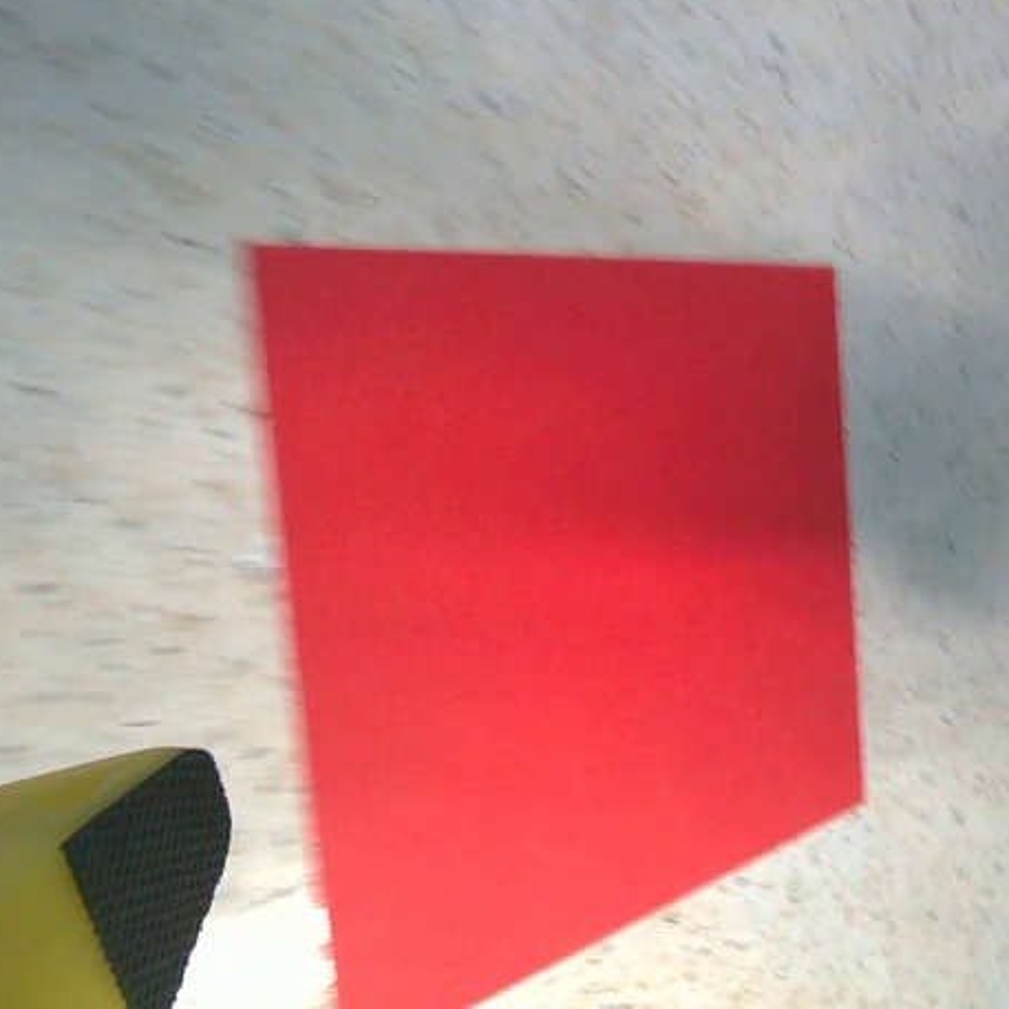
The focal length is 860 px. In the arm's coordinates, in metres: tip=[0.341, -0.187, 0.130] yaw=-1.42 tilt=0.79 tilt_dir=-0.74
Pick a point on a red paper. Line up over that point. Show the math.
Red paper: at (564, 469)
Where the gripper would land: (297, 627)
Gap right in the image ≈ 0.070 m
Gap up in the image ≈ 0.035 m
Image right, in the arm's axes = (cos(yaw), sin(yaw)) = (cos(-1.42), sin(-1.42)) = (0.150, -0.989)
Image up, in the arm's axes = (-sin(yaw), cos(yaw)) = (0.989, 0.150)
Move = gap right * image right + gap up * image up = 0.070 * (0.150, -0.989) + 0.035 * (0.989, 0.150) = (0.045, -0.064) m
New position = tip + move = (0.341, -0.187) + (0.045, -0.064) = (0.386, -0.251) m
Distance to move = sqrt(0.045^2 + (-0.064)^2) = 0.078 m
Lined up before the move (within 0.02 m)? 0.078 >= 0.02, so no
